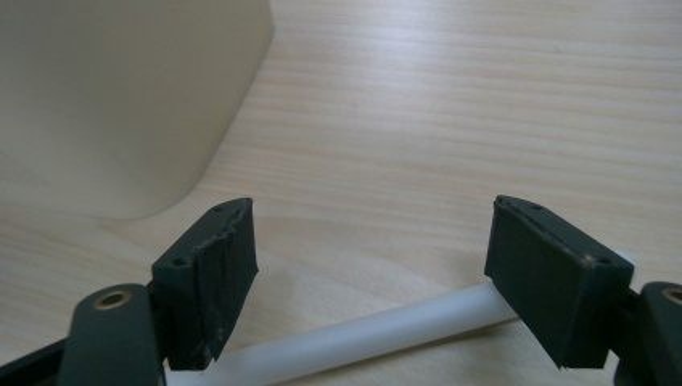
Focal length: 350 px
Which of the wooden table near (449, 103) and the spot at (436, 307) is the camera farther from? the wooden table near (449, 103)
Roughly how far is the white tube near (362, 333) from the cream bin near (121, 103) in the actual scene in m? 0.095m
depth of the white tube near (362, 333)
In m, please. 0.098m
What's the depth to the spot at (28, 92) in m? 0.082m
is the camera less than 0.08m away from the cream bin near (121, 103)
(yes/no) no
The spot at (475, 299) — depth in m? 0.091m
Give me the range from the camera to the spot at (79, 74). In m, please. 0.087m
